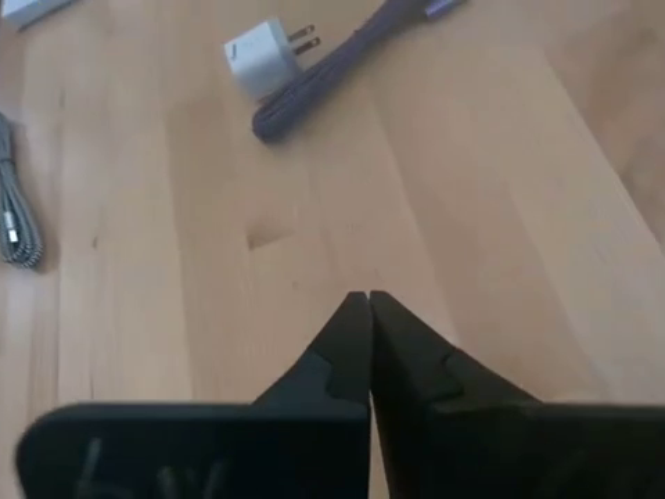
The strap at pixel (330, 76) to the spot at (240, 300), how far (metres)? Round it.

0.14 m.

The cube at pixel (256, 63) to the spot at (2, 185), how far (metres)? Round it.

0.22 m.

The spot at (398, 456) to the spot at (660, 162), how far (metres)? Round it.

0.20 m.

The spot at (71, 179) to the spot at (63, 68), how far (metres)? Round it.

0.12 m.

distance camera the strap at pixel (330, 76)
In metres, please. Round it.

0.27 m.

